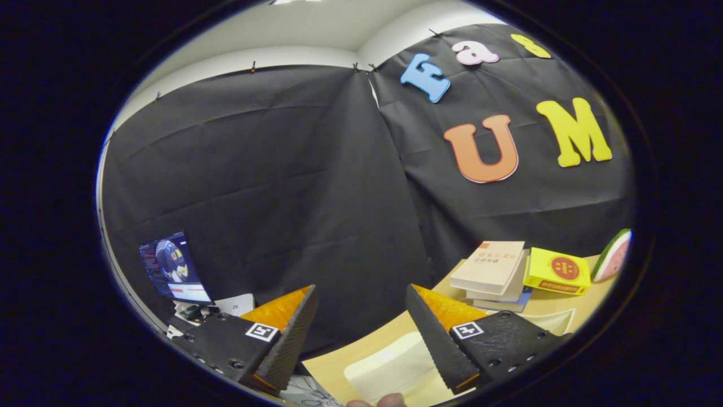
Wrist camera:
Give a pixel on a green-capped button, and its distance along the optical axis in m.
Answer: No green-capped button in view.
